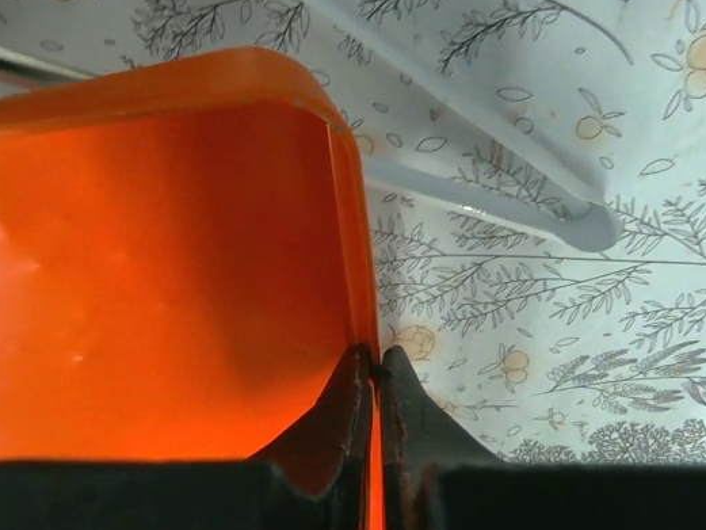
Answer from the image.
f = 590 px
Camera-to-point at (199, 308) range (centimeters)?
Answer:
approx. 16.6 centimetres
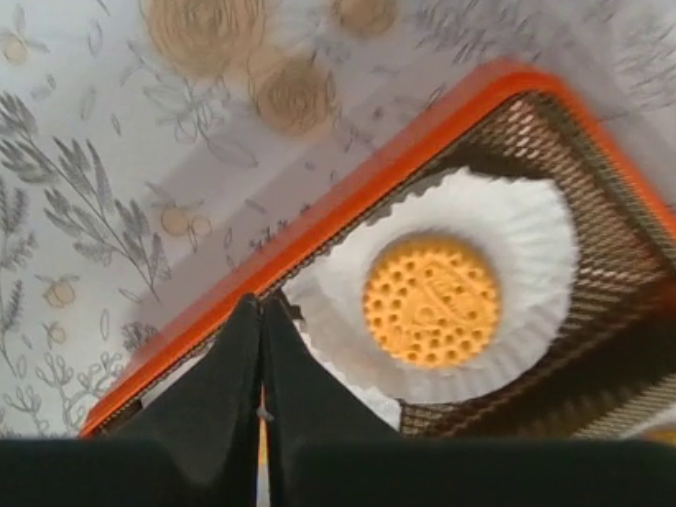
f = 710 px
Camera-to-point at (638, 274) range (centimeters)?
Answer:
approx. 24.8 centimetres
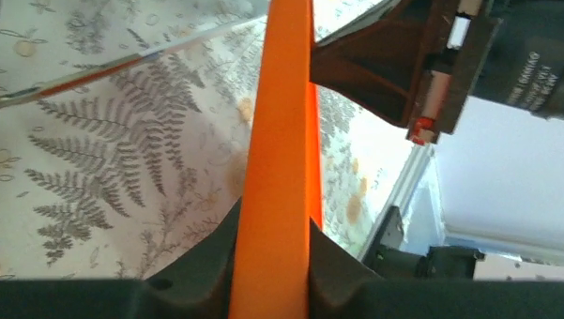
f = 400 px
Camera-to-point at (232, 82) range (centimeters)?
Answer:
approx. 32.6 centimetres
